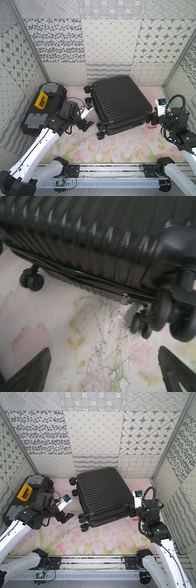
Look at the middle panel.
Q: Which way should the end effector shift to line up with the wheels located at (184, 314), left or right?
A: right
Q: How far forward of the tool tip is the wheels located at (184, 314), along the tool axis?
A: approximately 2.7 centimeters
